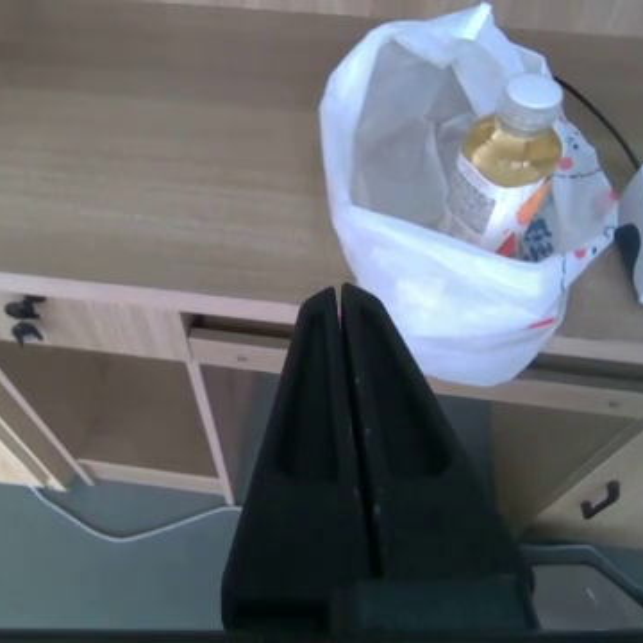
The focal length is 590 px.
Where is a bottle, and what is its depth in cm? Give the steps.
Location: (513, 145)
Edge pixels: (464, 142), (549, 175)
Apparent size = √((549 - 464)² + (175 - 142)²) = 91 px
Actual size ≈ 6.5 cm
Distance from the camera = focal length · actual size / apparent size = 590 · 6.5 / 91 = 42.1 cm
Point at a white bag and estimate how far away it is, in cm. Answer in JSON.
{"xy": [477, 302], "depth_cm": 43.6}
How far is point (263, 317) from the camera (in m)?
0.534
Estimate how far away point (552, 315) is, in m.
0.463
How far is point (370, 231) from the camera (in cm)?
45.3
